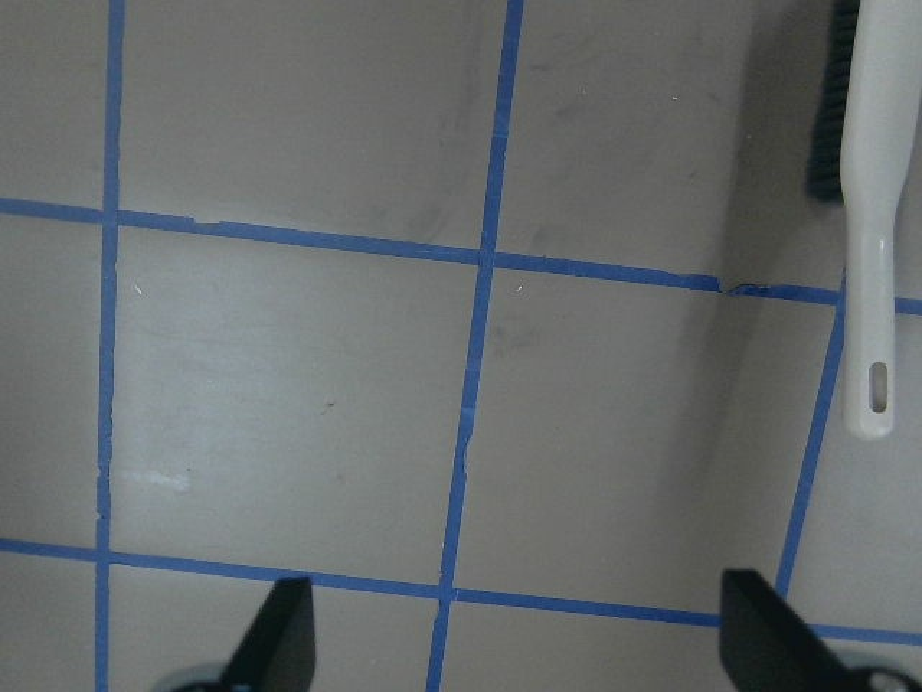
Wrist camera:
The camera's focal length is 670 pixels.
Question: Please estimate the fingertips' distance from the brush handle near x=885, y=80.
Answer: 14 in.

